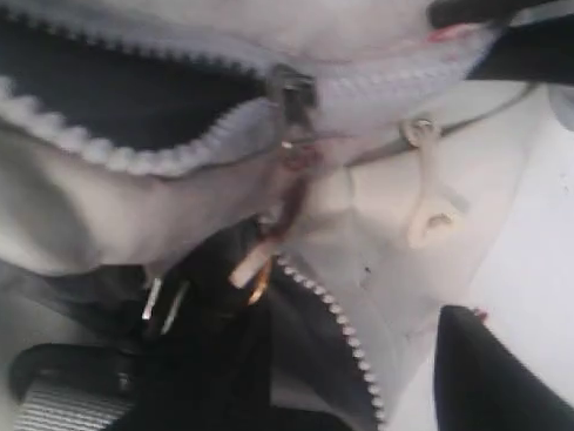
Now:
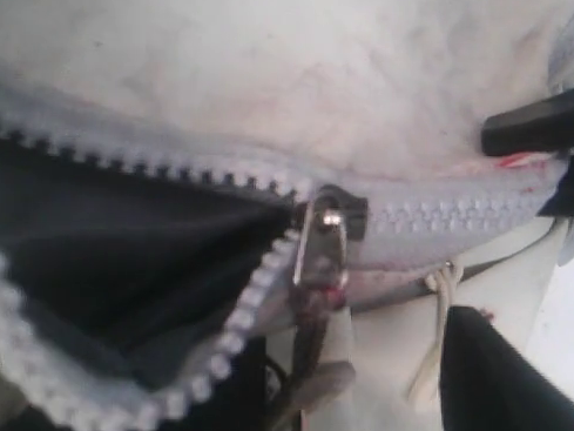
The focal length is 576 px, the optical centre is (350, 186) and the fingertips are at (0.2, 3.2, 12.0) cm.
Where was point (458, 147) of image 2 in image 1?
[411, 23]
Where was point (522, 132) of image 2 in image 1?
[455, 7]
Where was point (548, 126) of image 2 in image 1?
out of view
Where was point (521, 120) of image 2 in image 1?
out of view
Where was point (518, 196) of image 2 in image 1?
[441, 65]
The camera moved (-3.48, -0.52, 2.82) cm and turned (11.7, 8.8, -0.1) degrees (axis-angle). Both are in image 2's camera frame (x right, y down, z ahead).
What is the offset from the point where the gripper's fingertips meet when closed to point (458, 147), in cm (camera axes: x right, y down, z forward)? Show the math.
Same point in image 1: (411, 23)
Lens distortion: small
With the camera's turn undone = (411, 23) rotated by (-11.7, -8.8, 0.1) degrees = (322, 145)
Shift in x = 322 - 458 = -136 px
Pixels from centre = 322 - 350 = -28 px
Depth = (focal length × move right - pixels from centre × move ahead) / shift = (576 × (-3.48) - (-28) × 2.82) / (-136) = (-2004.48 - (-78.96)) / (-136) = -1925.52 / (-136) = 14.2 cm
Right of the camera = (x - centre x) × depth / focal length = (458 - 350) × 14.2 / 576 = 2.7 cm
Down from the camera = (y - centre y) × depth / focal length = (147 - 186) × 14.2 / 576 = -1.0 cm
From the fingertips = (right, down, depth) - fingertips = (2.7, -1.0, 14.2) - (0.2, 3.2, 12.0) = (2.5, -4.2, 2.2) cm
Would closing now pinch that exact spot? no
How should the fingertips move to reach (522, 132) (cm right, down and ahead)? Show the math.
Same point in image 1: (455, 7)
Lens distortion: small
With the camera's turn undone = (455, 7) rotated by (-11.7, -8.8, 0.1) degrees = (363, 132)
Shift in x = 363 - 522 = -159 px
Pixels from centre = 363 - 350 = 13 px
Depth = (focal length × move right - pixels from centre × move ahead) / shift = (576 × (-3.48) - 13 × 2.82) / (-159) = (-2004.48 - 36.66) / (-159) = -2041.14 / (-159) = 12.8 cm
Right of the camera = (x - centre x) × depth / focal length = (522 - 350) × 12.8 / 576 = 3.8 cm
Down from the camera = (y - centre y) × depth / focal length = (132 - 186) × 12.8 / 576 = -1.2 cm
From the fingertips = (right, down, depth) - fingertips = (3.8, -1.2, 12.8) - (0.2, 3.2, 12.0) = (3.6, -4.4, 0.8) cm
Would closing now pinch that exact spot? no
